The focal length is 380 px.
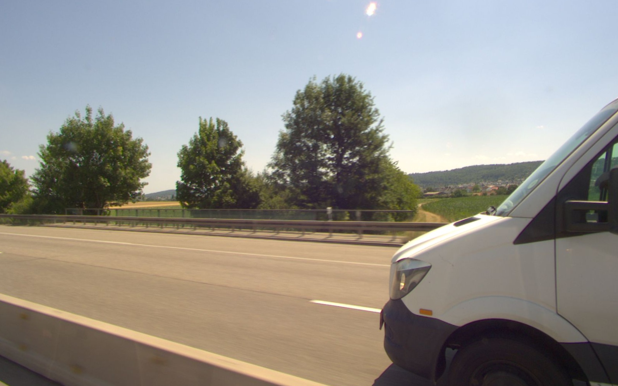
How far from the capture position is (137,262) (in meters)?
10.1

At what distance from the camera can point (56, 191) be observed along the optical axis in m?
33.9

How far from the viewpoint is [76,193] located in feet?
104

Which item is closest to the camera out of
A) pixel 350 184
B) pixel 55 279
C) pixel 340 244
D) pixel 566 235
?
pixel 566 235

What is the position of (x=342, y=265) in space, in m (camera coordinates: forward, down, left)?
(9.51, 1.76, -0.83)

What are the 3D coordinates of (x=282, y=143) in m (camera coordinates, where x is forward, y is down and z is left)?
(26.73, -3.30, 1.87)

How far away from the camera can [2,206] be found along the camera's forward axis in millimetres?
39466

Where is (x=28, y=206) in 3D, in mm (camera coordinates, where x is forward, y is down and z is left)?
(35745, 1234, 26472)

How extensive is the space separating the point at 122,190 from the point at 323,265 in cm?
2821

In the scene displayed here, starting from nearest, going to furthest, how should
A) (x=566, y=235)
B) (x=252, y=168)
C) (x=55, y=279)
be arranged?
(x=566, y=235), (x=55, y=279), (x=252, y=168)

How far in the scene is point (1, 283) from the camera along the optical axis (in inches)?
288

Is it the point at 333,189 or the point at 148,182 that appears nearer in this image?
the point at 333,189

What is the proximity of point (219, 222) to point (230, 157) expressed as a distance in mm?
17133

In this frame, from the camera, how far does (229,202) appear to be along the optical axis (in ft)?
103

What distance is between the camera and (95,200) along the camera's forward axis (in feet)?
112

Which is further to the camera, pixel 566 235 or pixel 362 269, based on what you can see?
pixel 362 269

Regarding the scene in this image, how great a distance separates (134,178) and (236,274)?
89.0ft

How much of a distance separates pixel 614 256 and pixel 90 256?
12.4 m

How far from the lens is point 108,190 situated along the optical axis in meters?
31.2

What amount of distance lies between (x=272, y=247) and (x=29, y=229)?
1849cm

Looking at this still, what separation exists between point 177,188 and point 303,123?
13.9m

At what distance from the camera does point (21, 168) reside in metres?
41.2

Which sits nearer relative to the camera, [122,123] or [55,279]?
[55,279]
